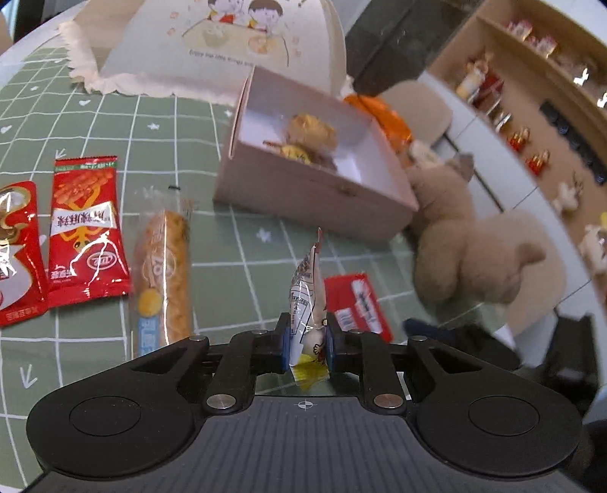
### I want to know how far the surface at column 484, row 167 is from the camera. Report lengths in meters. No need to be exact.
1.00 m

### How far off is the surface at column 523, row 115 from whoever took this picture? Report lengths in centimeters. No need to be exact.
98 cm

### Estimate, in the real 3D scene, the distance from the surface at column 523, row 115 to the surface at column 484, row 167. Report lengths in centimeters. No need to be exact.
46 cm

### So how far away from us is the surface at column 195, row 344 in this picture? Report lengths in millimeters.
88 mm

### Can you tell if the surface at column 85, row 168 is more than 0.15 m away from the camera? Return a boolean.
true

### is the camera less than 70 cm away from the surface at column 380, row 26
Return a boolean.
false

